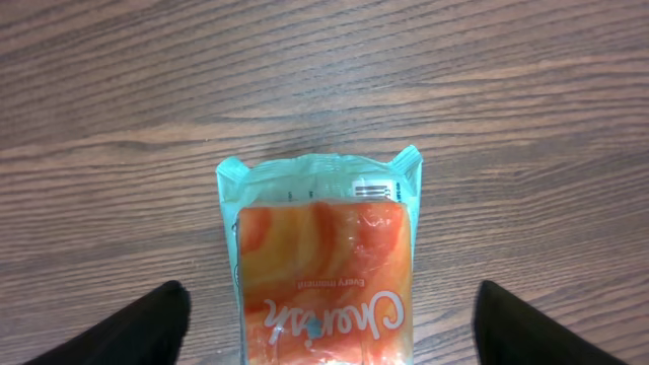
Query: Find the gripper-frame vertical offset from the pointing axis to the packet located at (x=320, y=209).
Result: 0.022 metres up
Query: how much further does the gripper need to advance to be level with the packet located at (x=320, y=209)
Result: About 0.015 metres
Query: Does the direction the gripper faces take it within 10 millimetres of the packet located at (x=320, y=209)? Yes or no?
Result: No
